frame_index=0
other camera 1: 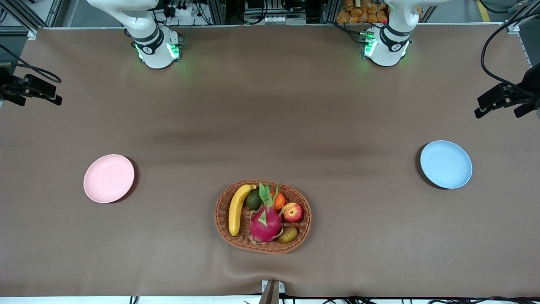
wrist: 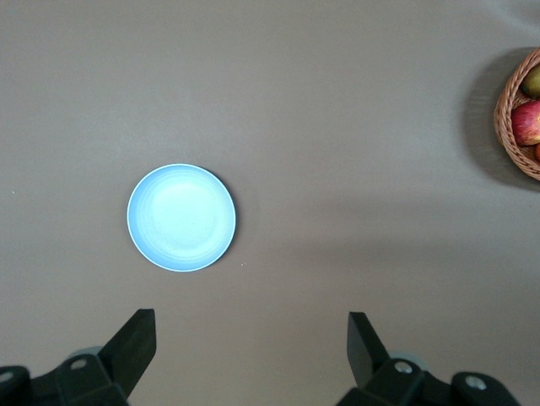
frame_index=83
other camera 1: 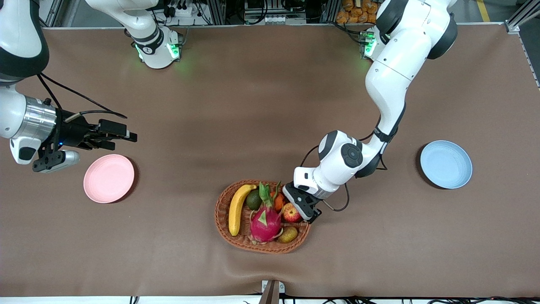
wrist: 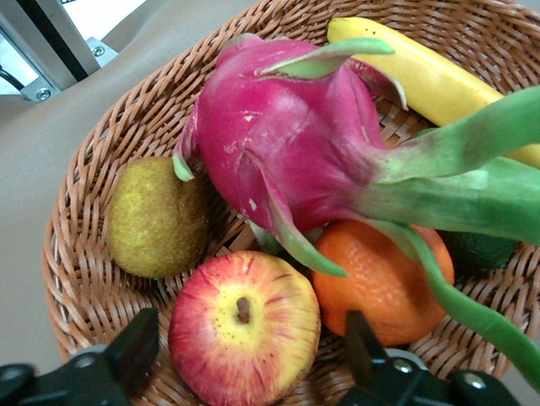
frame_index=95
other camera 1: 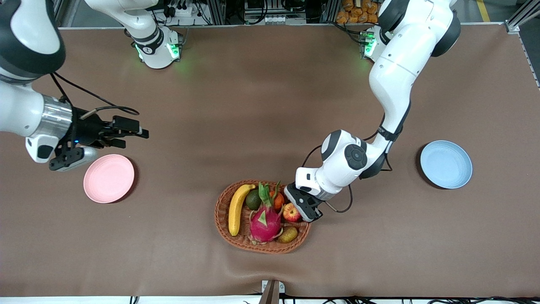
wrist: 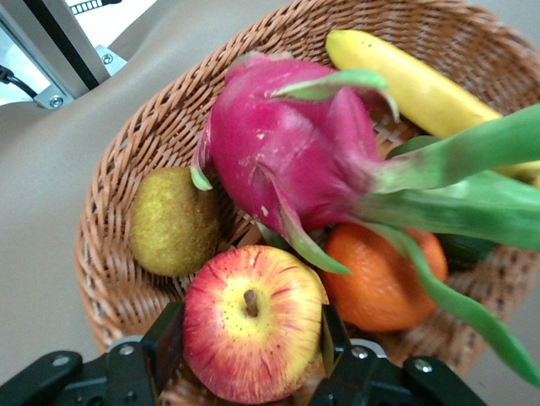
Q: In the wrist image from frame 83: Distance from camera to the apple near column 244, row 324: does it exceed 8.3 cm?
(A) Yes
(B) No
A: (A) Yes
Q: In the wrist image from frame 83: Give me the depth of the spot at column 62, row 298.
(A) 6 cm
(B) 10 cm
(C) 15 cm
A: (C) 15 cm
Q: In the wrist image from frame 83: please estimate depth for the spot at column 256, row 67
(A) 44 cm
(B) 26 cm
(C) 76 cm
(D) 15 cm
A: (D) 15 cm
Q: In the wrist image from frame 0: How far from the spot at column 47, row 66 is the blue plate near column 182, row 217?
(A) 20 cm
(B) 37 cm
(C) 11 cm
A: (B) 37 cm
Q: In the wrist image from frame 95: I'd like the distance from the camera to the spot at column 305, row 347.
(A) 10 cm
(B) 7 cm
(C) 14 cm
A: (C) 14 cm
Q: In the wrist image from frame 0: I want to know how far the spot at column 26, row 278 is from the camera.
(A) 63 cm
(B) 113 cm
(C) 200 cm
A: (A) 63 cm
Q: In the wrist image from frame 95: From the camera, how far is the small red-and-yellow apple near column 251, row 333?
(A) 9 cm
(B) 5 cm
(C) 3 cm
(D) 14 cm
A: (D) 14 cm
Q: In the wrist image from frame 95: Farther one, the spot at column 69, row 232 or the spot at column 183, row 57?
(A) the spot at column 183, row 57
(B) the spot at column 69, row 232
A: (A) the spot at column 183, row 57
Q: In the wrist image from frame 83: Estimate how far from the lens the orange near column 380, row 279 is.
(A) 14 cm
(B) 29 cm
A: (A) 14 cm
